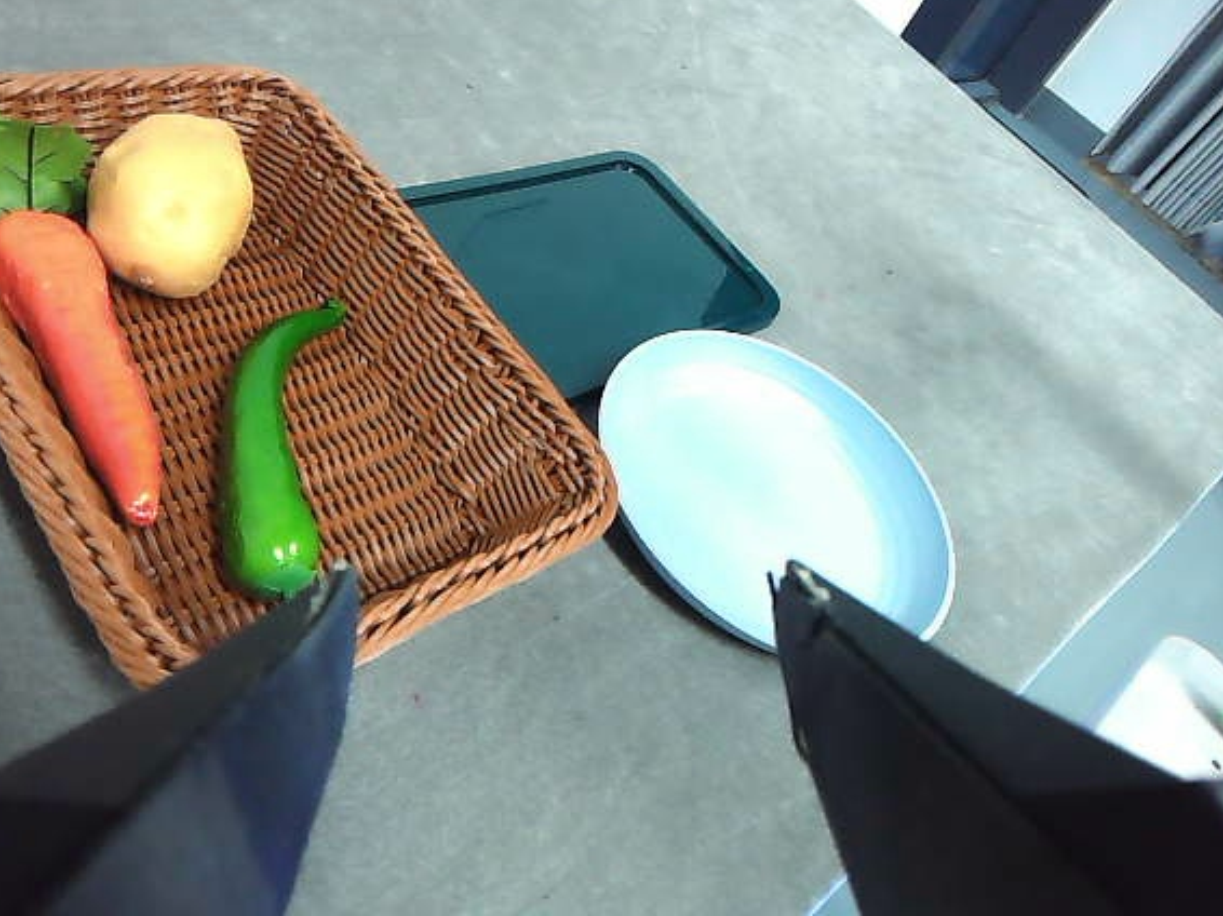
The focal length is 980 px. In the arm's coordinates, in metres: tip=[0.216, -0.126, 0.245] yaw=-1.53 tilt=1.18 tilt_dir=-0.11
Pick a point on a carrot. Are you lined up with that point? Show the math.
Carrot: pixel (74, 333)
Where the gripper would land if it went straight down: below the picture
Gap right in the picture ≈ -0.129 m
Gap up in the picture ≈ 0.199 m
Picture right, in the arm's axes = (cos(yaw), sin(yaw)) = (cos(-1.53), sin(-1.53)) = (0.041, -0.999)
Picture up, in the arm's axes = (-sin(yaw), cos(yaw)) = (0.999, 0.041)
Move = gap right · picture right + gap up · picture up = -0.129 · (0.041, -0.999) + 0.199 · (0.999, 0.041) = (0.194, 0.137) m
Target = tip + move = (0.216, -0.126) + (0.194, 0.137) = (0.410, 0.011) m
Distance to move = √(0.194² + 0.137²) = 0.237 m
Lined up (within 0.02 m)? 0.237 ≥ 0.02, so no
